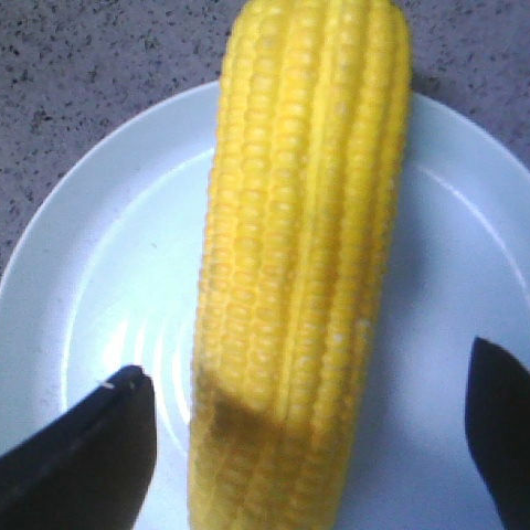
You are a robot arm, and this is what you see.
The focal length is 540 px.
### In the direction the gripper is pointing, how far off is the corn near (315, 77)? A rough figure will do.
~36 mm

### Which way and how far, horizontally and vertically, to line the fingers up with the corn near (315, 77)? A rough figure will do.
left 1 mm; up 64 mm

